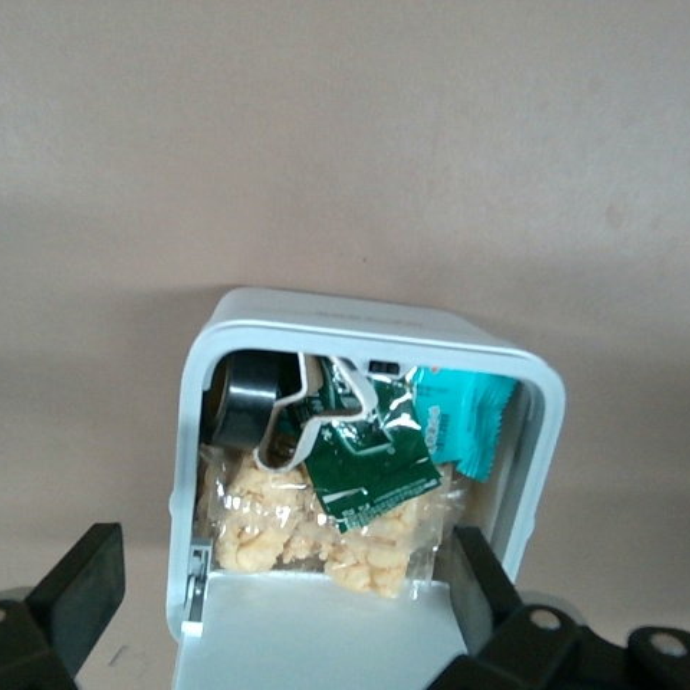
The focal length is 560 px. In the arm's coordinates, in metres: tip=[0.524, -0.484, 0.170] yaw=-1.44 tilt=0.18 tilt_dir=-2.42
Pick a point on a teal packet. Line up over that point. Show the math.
Teal packet: at (467, 419)
Going straight down, the gripper lands at: (280, 469)
Offset right in the image ≈ 0.080 m
Offset up in the image ≈ 0.014 m
Image right, in the arm's axes = (cos(yaw), sin(yaw)) = (cos(-1.44), sin(-1.44)) = (0.130, -0.991)
Image up, in the arm's axes = (-sin(yaw), cos(yaw)) = (0.991, 0.130)
Move = offset right × image right + offset up × image up = 0.080 × (0.130, -0.991) + 0.014 × (0.991, 0.130) = (0.024, -0.077) m
Goal = tip + move = (0.524, -0.484) + (0.024, -0.077) = (0.548, -0.561) m
Length of the move = √(0.024² + (-0.077)²) = 0.081 m
Lined up already (within 0.02 m)? 0.081 ≥ 0.02, so no
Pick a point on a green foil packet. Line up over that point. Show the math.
Green foil packet: at (367, 469)
Going straight down, the gripper lands at: (280, 469)
Offset right in the image ≈ 0.038 m
Offset up in the image ≈ -0.006 m
Image right, in the arm's axes = (cos(yaw), sin(yaw)) = (cos(-1.44), sin(-1.44)) = (0.130, -0.991)
Image up, in the arm's axes = (-sin(yaw), cos(yaw)) = (0.991, 0.130)
Move = offset right × image right + offset up × image up = 0.038 × (0.130, -0.991) + (-0.006) × (0.991, 0.130) = (-0.001, -0.038) m
Goal = tip + move = (0.524, -0.484) + (-0.001, -0.038) = (0.523, -0.522) m
Length of the move = √((-0.001)² + (-0.038)²) = 0.038 m
Lined up already (within 0.02 m)? 0.038 ≥ 0.02, so no
